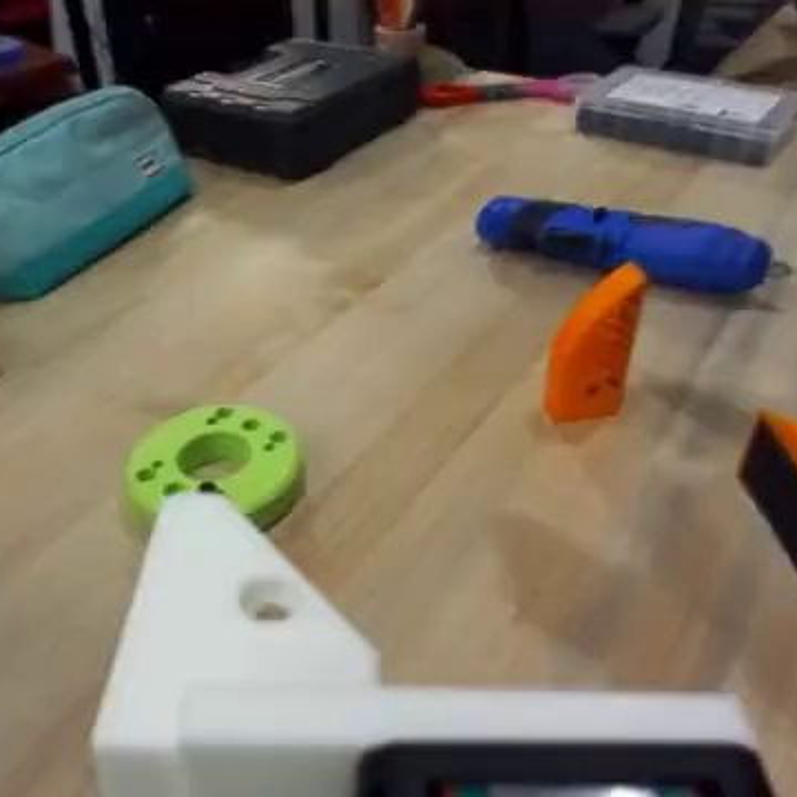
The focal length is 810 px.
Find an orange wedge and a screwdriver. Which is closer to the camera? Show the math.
Orange wedge: at (596, 344), depth ≈ 42.6 cm
Screwdriver: at (625, 240), depth ≈ 55.8 cm
Compare the depths: 42.6 < 55.8
Answer: orange wedge
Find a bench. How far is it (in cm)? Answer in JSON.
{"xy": [404, 379], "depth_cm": 49.2}
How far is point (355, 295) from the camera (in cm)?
57.3
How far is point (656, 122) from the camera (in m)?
0.767
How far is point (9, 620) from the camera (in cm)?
35.7
